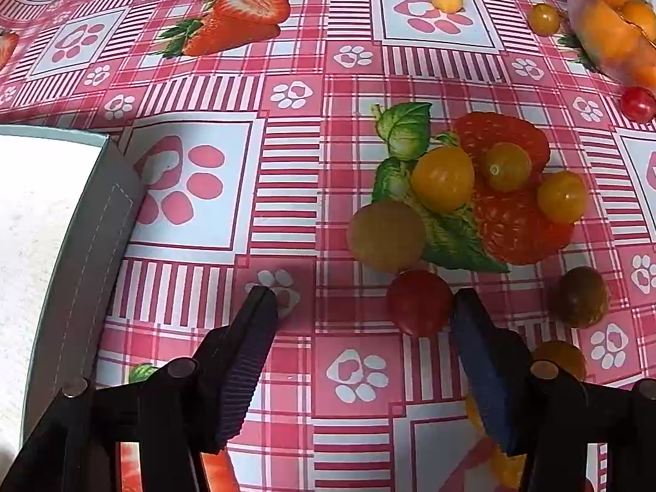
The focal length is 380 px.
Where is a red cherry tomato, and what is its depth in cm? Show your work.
Location: (419, 297)
Opposite edges: (419, 270), (419, 337)
Span in the image = 337 - 270 = 67 px
True span: about 2.1 cm
Depth = focal length * true span / span in the image = 380 * 2.1 / 67 = 11.9 cm
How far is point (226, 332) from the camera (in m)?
0.089
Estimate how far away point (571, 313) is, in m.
0.112
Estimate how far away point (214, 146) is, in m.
0.156
